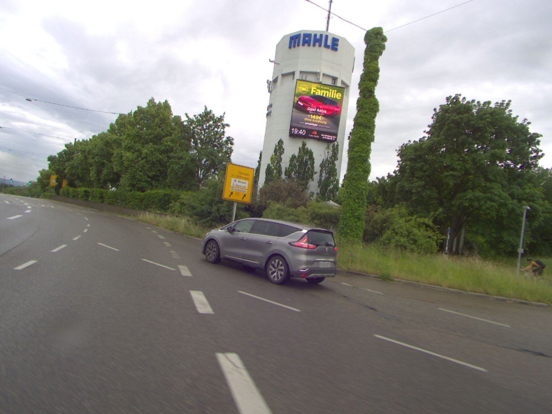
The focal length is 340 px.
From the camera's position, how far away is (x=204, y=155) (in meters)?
31.7

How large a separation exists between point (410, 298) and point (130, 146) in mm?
34734

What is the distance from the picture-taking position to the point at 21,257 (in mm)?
7382

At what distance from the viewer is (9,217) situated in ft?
54.7

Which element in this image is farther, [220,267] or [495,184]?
[495,184]

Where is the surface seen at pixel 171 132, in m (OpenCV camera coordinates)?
(-12.15, -8.33, 39.34)

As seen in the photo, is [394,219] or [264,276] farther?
[394,219]

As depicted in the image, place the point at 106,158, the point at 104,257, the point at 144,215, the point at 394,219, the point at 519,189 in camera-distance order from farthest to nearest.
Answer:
the point at 106,158, the point at 144,215, the point at 519,189, the point at 394,219, the point at 104,257

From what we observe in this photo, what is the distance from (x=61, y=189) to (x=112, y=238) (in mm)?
52613

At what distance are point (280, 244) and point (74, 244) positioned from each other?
653cm

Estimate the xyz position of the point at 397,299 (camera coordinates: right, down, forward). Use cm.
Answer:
(341, 250, 958)

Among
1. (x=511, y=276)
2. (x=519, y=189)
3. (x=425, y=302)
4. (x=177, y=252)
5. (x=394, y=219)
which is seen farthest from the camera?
(x=519, y=189)

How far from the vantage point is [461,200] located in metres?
24.2

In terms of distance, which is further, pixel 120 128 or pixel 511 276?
pixel 120 128

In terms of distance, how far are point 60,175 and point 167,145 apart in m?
33.2

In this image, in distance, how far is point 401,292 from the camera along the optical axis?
1090 cm

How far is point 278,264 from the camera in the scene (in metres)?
9.09

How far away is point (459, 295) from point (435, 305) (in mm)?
3950

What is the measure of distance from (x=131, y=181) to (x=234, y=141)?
38.7 ft

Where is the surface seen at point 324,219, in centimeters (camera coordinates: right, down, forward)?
(295, 74, 2099)

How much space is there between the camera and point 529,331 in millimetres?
7985

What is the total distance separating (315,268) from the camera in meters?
8.38

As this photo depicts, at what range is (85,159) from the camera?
51.7 m
